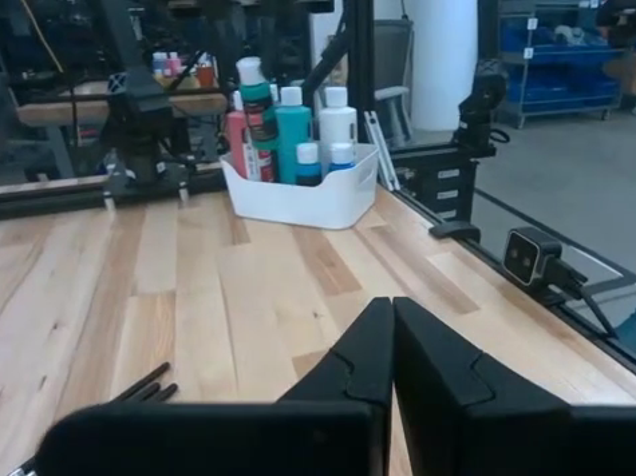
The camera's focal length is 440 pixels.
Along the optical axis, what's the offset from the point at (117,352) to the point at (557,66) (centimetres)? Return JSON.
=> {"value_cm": 429.3}
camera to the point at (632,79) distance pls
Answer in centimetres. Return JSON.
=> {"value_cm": 478.0}
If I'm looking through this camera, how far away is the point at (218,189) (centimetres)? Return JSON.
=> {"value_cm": 74.1}
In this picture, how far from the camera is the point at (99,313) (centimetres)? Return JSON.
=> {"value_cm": 42.4}
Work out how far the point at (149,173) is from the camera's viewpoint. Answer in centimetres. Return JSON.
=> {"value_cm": 69.8}
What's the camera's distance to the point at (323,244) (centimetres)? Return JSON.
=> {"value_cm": 53.4}
